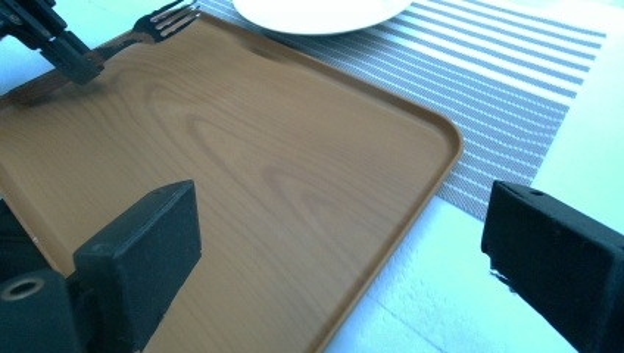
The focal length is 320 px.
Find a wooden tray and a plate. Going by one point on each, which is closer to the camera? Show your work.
Wooden tray: pixel (317, 159), depth ≈ 25.0 cm
Plate: pixel (312, 18), depth ≈ 36.3 cm
Compare the depths: 25.0 < 36.3
Closer: wooden tray
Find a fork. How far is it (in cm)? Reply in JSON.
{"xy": [159, 25], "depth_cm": 35.0}
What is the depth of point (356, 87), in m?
0.291
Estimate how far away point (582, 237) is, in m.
0.064
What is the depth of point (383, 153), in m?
0.249
